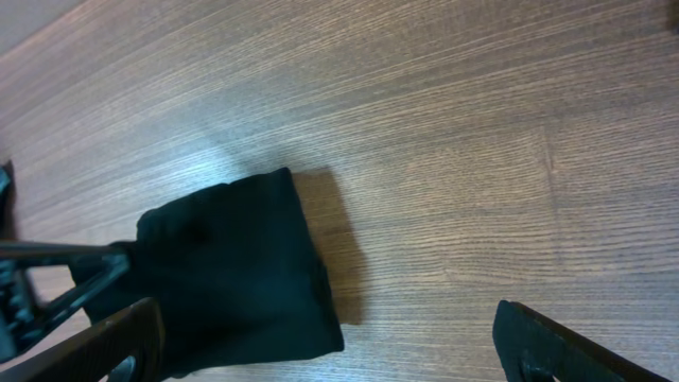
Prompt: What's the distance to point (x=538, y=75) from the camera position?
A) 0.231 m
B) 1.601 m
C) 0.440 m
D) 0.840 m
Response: A

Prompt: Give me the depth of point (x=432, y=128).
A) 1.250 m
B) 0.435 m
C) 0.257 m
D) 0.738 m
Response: C

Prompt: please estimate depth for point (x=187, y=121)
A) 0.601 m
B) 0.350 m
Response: B

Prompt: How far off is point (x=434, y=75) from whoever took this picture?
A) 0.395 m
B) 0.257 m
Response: B

